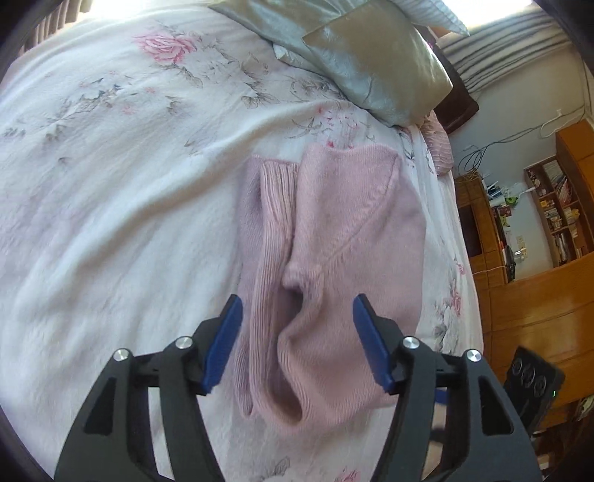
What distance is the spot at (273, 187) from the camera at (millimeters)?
It's 213 millimeters away.
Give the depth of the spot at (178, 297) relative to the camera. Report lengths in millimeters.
The camera is 155 millimeters from the spot at (178, 297).
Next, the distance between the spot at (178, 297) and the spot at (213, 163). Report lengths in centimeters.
It comes to 12.3 centimeters.
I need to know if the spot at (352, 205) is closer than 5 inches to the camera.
No
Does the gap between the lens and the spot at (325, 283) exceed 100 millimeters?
Yes
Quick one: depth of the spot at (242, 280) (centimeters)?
I'd estimate 19.1 centimeters.
